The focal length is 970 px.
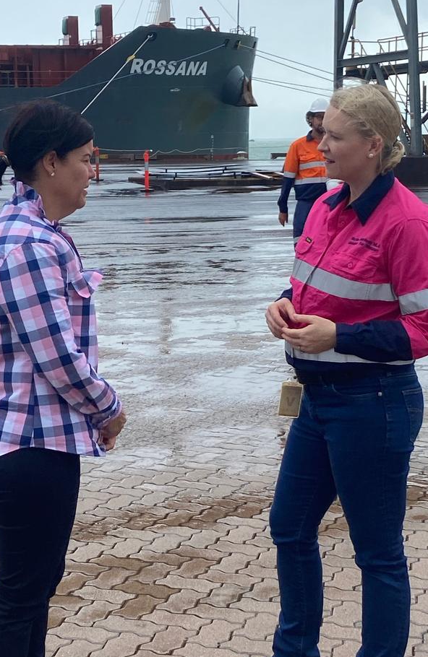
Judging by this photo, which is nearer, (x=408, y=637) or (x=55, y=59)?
(x=408, y=637)

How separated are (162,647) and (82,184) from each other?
155 cm

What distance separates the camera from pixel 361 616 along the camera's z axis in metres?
3.36

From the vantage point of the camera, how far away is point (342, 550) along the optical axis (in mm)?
3907

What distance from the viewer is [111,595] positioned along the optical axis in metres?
3.49

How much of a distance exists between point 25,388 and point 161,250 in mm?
12251

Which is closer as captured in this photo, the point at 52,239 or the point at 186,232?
the point at 52,239

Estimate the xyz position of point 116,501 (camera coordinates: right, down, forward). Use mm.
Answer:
(-452, 799, 4476)

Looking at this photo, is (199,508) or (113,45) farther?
(113,45)

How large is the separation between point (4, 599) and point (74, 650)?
79 centimetres

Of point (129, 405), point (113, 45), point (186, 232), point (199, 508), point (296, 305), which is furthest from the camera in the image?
point (113, 45)

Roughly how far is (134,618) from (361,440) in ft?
3.90

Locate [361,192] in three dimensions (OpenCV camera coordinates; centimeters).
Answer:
(40, -37, 268)

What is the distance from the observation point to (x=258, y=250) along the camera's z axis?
1434 cm

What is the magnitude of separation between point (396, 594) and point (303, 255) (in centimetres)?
98

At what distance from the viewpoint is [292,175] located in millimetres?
7971

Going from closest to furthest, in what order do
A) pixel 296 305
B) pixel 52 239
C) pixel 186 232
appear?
pixel 52 239 → pixel 296 305 → pixel 186 232

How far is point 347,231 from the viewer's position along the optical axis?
105 inches

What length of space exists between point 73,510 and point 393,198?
118 centimetres

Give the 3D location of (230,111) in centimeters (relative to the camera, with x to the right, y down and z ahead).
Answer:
(96, -1233, 5525)

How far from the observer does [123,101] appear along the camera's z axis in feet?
170

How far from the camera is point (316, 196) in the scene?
311 inches

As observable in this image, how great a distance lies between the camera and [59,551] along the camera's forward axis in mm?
2454
